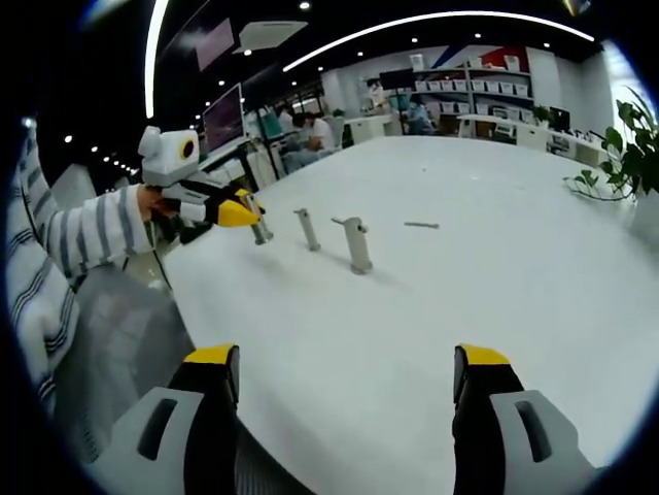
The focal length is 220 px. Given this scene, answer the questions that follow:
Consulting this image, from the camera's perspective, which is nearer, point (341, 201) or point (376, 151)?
point (341, 201)

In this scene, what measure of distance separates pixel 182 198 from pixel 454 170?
563 millimetres

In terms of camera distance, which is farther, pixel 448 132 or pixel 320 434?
pixel 448 132

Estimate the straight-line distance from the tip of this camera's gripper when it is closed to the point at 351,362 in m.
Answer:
0.053

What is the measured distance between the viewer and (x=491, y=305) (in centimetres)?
17.1

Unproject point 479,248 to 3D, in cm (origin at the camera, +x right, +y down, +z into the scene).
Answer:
(17.9, -0.5, 23.9)

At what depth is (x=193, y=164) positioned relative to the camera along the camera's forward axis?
0.226m

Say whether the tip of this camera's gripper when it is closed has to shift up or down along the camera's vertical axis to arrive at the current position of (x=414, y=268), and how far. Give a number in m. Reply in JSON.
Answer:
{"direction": "up", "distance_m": 0.043}

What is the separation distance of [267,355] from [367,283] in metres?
0.132

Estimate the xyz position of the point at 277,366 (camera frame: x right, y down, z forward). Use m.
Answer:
(-0.058, 0.106, 0.177)

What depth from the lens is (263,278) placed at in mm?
288

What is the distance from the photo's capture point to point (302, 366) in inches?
6.82

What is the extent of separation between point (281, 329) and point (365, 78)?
6.063 m

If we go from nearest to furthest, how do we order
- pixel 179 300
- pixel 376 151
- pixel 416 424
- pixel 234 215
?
pixel 416 424
pixel 234 215
pixel 179 300
pixel 376 151

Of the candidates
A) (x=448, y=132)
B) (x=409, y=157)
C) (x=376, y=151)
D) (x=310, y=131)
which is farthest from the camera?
(x=448, y=132)

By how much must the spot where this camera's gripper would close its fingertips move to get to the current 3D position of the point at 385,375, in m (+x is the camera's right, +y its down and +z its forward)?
(0.032, 0.036, 0.026)

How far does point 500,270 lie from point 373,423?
20.6cm

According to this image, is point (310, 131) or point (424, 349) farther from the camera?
point (310, 131)

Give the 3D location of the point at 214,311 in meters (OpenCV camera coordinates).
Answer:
(-0.169, 0.081, 0.252)

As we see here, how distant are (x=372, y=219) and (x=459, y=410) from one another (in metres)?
0.314

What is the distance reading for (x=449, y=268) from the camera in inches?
8.91

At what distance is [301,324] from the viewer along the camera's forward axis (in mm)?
213

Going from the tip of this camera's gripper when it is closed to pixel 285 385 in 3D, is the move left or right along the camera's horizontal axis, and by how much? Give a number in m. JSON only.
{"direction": "left", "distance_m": 0.051}

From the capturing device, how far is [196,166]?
0.238m

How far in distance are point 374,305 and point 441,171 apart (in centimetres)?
42.8

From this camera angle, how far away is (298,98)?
4739 mm

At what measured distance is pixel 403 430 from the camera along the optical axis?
0.111 m
